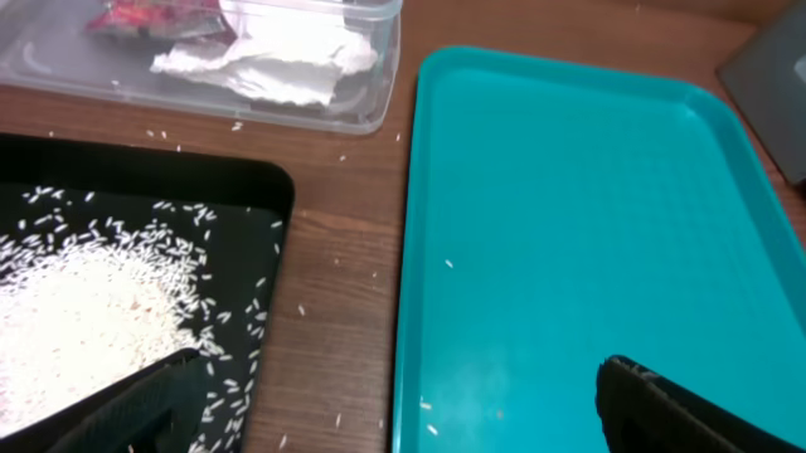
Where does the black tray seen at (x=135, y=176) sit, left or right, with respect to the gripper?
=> From what I can see, left.
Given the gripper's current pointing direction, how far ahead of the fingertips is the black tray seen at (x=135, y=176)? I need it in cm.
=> About 17.8cm.
